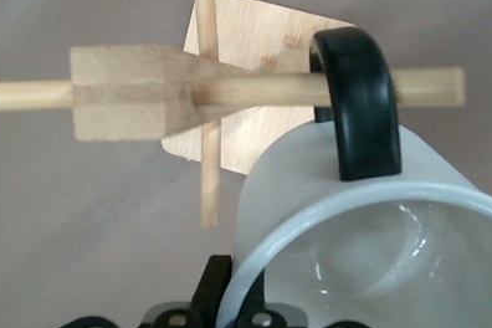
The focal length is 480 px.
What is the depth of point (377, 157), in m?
0.121
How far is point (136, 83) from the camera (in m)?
0.125
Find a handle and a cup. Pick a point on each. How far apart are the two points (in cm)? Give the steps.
Handle: at (363, 112), depth ≈ 11.9 cm
Cup: at (399, 249), depth ≈ 19.8 cm
Gap across the image ≈ 6.3 cm
Depth gap = 19.8 - 11.9 = 7.9 cm
Straight-line distance = √(gap across the image² + depth gap²) = √(6.3² + 7.9²) = 10.1 cm
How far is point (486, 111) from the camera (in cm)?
44.3
